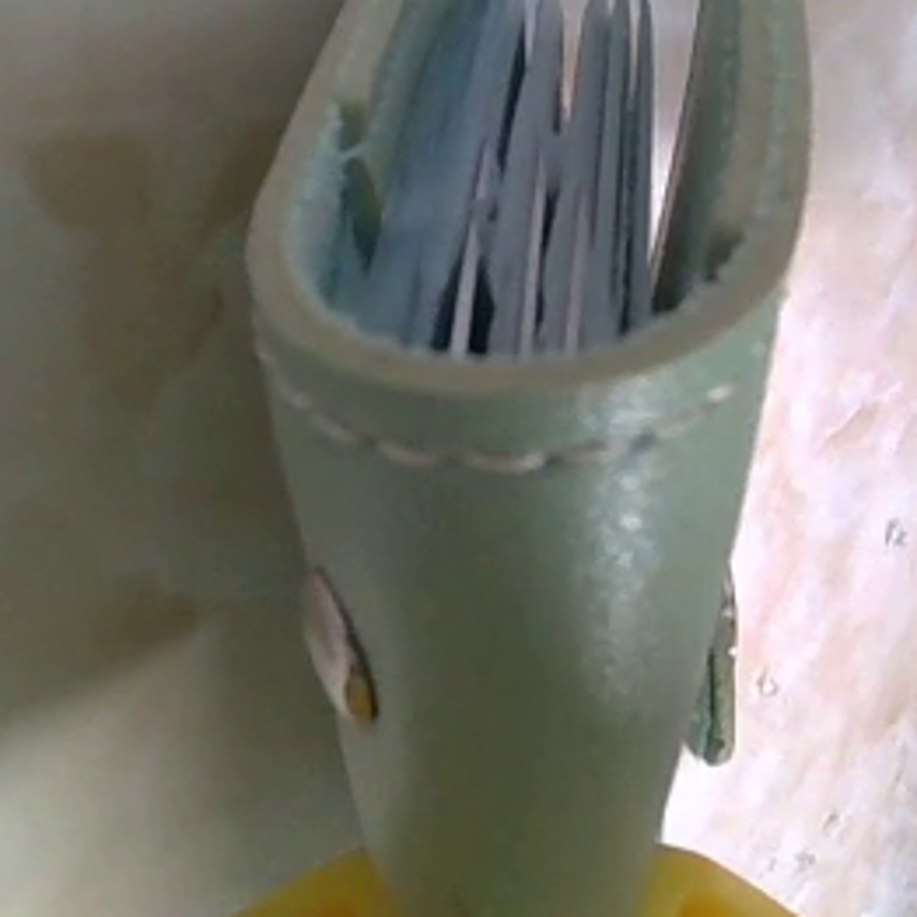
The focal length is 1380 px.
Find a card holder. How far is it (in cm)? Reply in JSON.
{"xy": [519, 509], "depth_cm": 5.3}
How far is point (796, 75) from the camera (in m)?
0.075
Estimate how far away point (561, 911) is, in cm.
6.4
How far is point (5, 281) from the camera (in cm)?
8.8
